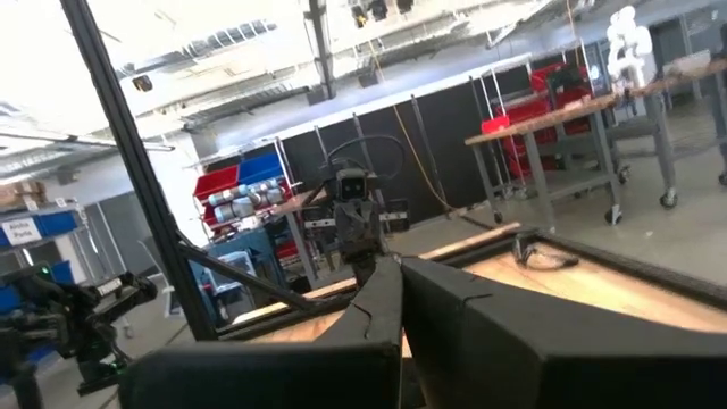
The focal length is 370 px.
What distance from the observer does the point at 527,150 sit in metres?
3.008

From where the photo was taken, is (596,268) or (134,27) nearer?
(596,268)

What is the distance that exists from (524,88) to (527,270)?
4.657 meters

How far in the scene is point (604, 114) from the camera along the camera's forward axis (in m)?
3.205

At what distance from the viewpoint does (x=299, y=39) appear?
4362mm

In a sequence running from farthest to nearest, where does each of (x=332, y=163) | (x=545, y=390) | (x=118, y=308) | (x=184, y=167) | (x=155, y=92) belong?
(x=184, y=167)
(x=155, y=92)
(x=118, y=308)
(x=332, y=163)
(x=545, y=390)

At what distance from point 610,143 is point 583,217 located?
68.0 cm

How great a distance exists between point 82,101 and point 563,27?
612.9cm

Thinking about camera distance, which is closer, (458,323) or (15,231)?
(458,323)

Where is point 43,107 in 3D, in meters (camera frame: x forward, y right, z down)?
(4.090, -3.614, -1.120)

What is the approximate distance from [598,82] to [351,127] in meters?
2.953

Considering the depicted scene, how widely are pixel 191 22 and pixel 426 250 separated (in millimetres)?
3228

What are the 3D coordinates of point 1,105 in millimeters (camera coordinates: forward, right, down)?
(3732, -3717, -1042)

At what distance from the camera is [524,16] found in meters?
4.866

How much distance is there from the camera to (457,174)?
4630mm

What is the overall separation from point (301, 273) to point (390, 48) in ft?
10.774

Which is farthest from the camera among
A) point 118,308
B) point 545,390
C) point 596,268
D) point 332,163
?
point 118,308

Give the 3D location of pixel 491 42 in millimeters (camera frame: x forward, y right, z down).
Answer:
(4915, 1701, -2211)

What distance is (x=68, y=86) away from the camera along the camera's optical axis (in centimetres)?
393.9

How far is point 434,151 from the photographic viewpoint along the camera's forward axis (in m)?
4.611

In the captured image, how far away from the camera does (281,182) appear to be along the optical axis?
3467 millimetres

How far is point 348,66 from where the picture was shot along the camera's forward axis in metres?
4.935

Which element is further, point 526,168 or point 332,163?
point 526,168
